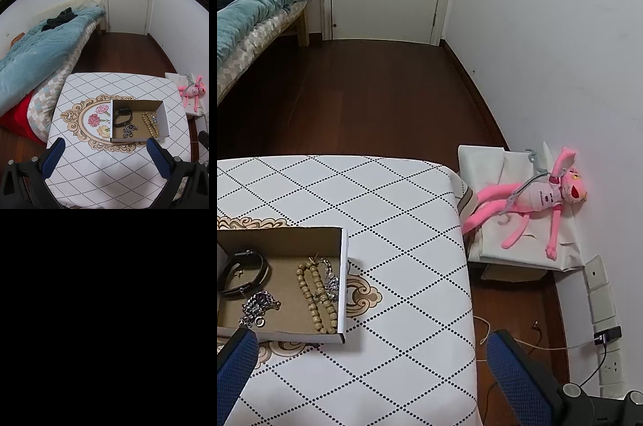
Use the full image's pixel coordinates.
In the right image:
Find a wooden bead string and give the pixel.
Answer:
[318,301]

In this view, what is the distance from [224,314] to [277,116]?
1.181 metres

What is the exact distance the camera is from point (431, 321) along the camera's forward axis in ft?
1.066

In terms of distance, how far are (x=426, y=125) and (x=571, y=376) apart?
47.10 inches

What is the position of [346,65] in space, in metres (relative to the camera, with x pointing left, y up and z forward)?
(0.482, 0.986, 1.552)

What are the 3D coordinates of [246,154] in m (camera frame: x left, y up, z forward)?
(0.764, 0.282, 0.971)

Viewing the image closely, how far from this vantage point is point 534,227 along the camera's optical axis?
0.805 m

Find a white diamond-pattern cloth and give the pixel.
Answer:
[400, 289]

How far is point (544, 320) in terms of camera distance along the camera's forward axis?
83.7 centimetres

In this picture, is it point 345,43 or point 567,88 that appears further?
point 345,43

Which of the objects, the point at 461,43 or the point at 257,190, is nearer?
the point at 257,190

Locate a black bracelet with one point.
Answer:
(243, 273)

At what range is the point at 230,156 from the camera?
948 millimetres

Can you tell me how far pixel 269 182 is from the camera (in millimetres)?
387

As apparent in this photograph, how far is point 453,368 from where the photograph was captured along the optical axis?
0.296 meters

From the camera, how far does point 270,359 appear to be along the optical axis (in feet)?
0.808

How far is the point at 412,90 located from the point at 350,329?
145.1 centimetres

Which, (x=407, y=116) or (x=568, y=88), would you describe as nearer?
(x=568, y=88)

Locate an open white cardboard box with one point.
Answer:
[340, 280]

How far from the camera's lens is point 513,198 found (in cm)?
78.4

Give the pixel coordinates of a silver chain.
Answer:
(258,304)

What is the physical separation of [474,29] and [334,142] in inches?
44.32

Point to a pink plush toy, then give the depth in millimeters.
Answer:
(534, 203), 782 millimeters
